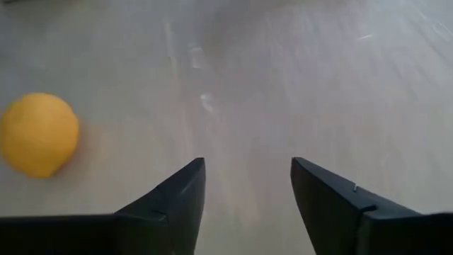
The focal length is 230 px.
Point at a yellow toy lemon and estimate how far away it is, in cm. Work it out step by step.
Pixel: (39, 121)
Opposite edges: (20, 170), (57, 96)
Apparent span = √((57 - 20)² + (170 - 96)²) = 83 px
Physical span ≈ 7.2 cm
Distance from the camera = focal length · physical span / apparent span = 230 · 7.2 / 83 = 20.0 cm
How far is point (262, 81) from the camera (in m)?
0.248
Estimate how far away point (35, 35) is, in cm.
32.6
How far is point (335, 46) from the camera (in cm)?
25.8
